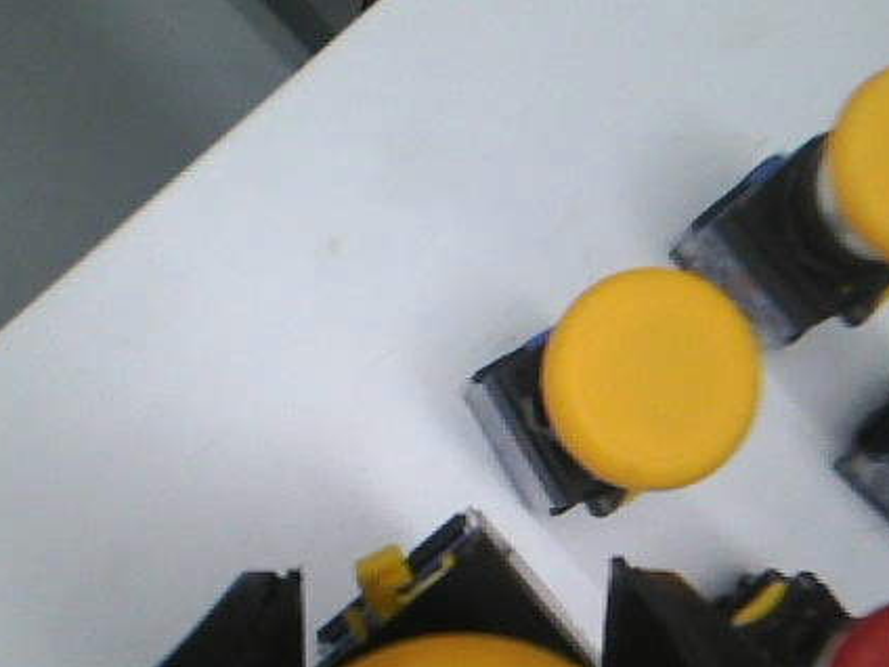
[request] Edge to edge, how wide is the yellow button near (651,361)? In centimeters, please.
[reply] 3.9 centimeters.
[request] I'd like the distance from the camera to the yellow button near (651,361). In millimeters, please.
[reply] 174 millimeters.
